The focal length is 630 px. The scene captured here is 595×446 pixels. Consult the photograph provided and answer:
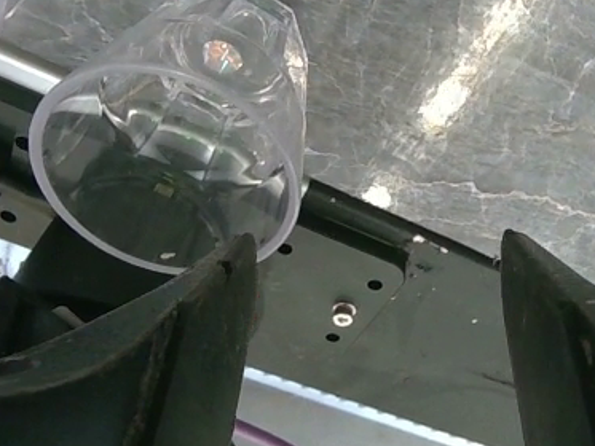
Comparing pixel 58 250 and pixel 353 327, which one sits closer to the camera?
pixel 58 250

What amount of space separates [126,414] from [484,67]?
0.517 feet

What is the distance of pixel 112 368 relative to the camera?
0.265 feet

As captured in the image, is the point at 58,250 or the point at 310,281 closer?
the point at 58,250

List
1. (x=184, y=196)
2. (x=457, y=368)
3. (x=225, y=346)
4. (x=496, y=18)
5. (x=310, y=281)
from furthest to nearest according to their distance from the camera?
1. (x=457, y=368)
2. (x=310, y=281)
3. (x=184, y=196)
4. (x=496, y=18)
5. (x=225, y=346)

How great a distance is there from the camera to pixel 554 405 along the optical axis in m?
0.101

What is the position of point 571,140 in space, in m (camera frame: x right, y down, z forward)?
(0.096, -0.029, 0.208)

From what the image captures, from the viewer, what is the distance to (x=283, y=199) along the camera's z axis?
0.789 ft

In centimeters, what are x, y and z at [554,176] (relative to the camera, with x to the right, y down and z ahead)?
(9.4, -1.7, 21.9)

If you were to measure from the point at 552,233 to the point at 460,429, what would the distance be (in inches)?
5.61

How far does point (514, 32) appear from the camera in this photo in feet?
0.606

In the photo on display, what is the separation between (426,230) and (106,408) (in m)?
0.187

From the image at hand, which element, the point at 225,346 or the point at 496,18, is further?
the point at 496,18

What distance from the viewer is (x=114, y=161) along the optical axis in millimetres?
233

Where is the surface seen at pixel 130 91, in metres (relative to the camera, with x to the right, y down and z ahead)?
(-0.056, -0.045, 0.219)

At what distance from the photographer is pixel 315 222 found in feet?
0.817

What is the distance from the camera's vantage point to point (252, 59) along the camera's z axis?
196 millimetres

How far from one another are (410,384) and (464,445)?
6.4cm

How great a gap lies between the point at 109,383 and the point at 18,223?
20.9cm

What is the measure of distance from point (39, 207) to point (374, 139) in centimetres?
13.4

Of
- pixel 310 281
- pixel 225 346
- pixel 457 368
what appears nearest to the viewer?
pixel 225 346

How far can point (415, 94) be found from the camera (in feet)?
0.674

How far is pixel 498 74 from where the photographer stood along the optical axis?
7.68 inches
